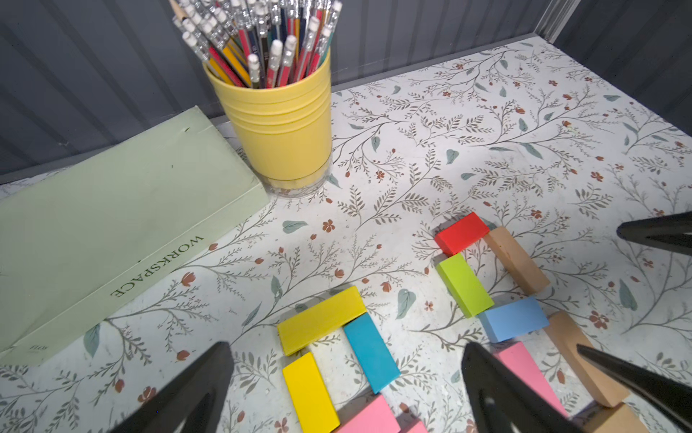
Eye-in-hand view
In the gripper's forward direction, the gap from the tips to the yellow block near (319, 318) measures 11.5 cm.
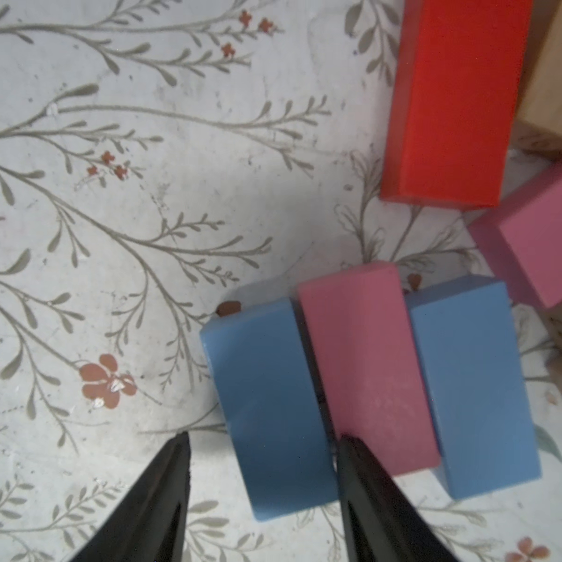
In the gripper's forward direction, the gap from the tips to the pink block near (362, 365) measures 1.0 cm.
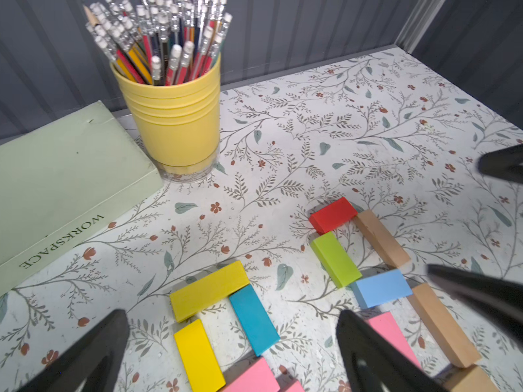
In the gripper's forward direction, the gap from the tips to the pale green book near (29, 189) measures 19.0 cm.
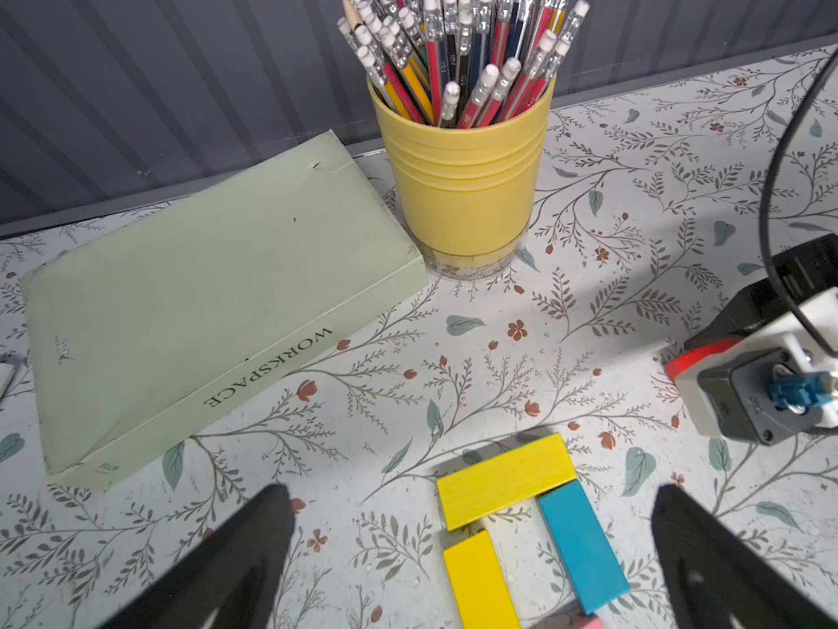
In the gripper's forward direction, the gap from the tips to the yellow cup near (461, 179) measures 17.4 cm.
